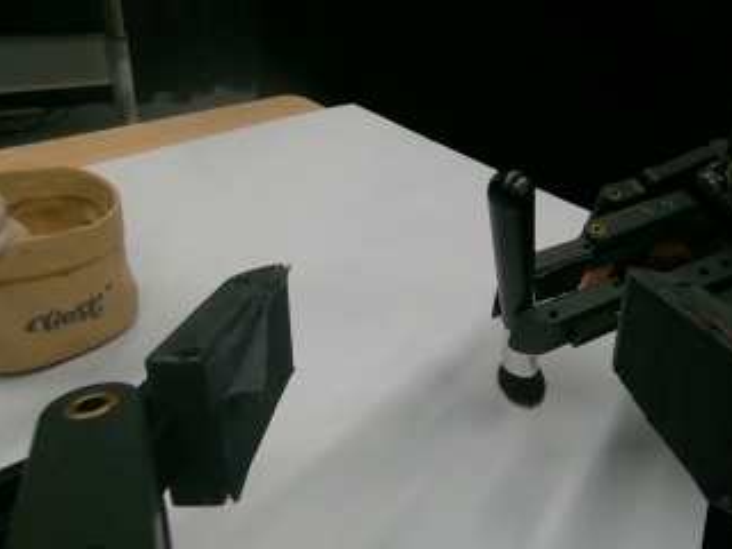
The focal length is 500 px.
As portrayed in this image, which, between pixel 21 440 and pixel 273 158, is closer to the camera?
pixel 21 440

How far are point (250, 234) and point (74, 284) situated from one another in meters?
0.154

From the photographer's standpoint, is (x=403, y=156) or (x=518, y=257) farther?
(x=403, y=156)

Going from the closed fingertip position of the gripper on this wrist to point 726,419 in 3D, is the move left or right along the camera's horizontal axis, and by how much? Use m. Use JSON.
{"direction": "right", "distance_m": 0.031}

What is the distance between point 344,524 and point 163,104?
7.710 ft

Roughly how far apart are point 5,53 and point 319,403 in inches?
68.23

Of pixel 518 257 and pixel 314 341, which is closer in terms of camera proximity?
pixel 518 257

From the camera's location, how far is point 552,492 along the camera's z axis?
246mm

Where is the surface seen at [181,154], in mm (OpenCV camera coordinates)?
(-167, -110, 469)

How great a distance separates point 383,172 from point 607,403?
0.309 metres

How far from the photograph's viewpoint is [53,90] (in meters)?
1.719

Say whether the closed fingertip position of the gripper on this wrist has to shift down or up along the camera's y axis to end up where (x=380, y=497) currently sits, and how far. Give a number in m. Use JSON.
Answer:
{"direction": "down", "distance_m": 0.097}

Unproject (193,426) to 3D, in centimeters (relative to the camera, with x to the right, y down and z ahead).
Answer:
(-2.3, 2.1, 7.0)

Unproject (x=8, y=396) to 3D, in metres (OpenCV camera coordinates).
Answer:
(-0.169, 0.058, 0.249)

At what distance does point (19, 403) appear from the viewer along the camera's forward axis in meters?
0.247

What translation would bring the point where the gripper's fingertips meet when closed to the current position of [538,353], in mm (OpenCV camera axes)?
(41, 20, 56)

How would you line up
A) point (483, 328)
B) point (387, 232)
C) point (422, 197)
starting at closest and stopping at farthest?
point (483, 328) < point (387, 232) < point (422, 197)

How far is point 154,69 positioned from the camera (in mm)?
2109

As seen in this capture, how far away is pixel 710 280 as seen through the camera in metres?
0.162

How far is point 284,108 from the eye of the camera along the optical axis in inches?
25.97

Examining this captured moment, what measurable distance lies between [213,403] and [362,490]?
18.6 cm

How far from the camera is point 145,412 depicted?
0.216 feet

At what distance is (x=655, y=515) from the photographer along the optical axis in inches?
9.54

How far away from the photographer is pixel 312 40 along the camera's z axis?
1463 millimetres

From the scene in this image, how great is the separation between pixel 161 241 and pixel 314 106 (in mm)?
391

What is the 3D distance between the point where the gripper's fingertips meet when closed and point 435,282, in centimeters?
26.2

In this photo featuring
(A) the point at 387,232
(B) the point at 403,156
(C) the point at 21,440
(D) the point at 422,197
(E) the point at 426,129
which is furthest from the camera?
(E) the point at 426,129
